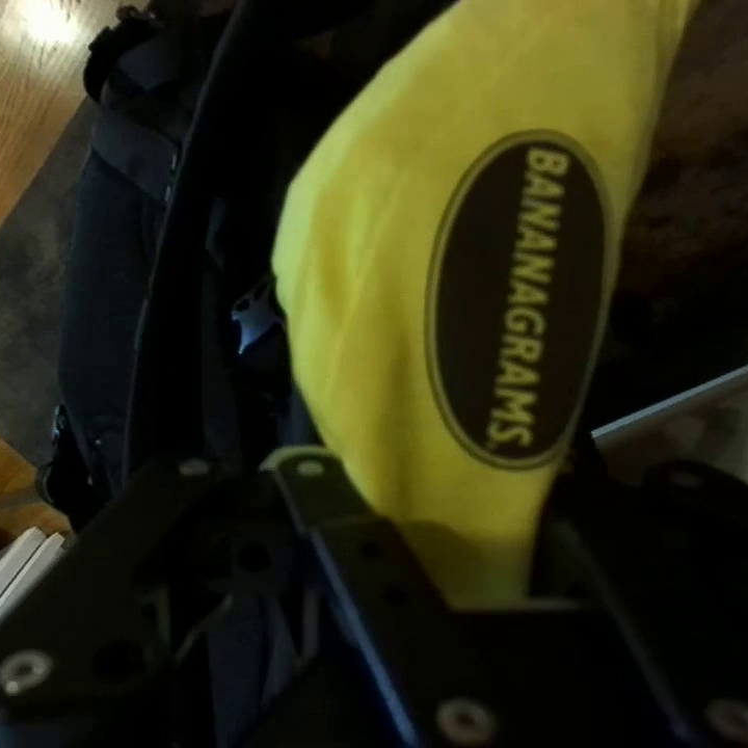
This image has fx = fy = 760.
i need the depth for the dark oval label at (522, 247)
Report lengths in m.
0.113m
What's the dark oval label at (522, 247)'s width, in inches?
1.0in
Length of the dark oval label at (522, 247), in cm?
5.0cm
